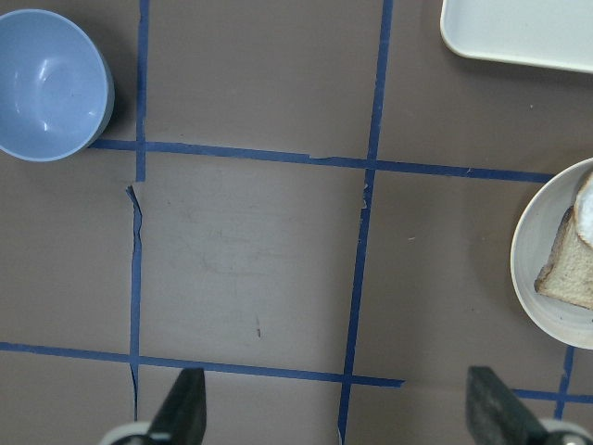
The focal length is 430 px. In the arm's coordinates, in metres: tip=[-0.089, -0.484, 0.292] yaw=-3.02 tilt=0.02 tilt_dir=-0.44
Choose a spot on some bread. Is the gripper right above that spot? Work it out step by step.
Bread: at (565, 278)
Where the gripper would land: (317, 249)
Error right in the image ≈ 0.253 m
Error up in the image ≈ -0.034 m
Image right, in the arm's axes = (cos(yaw), sin(yaw)) = (cos(-3.02), sin(-3.02)) = (-0.993, -0.121)
Image up, in the arm's axes = (-sin(yaw), cos(yaw)) = (0.121, -0.993)
Move = error right × image right + error up × image up = 0.253 × (-0.993, -0.121) + (-0.034) × (0.121, -0.993) = (-0.255, 0.003) m
Target = tip + move = (-0.089, -0.484) + (-0.255, 0.003) = (-0.344, -0.481) m
Distance to move = √((-0.255)² + 0.003²) = 0.255 m
Lined up (within 0.02 m)? 0.255 ≥ 0.02, so no
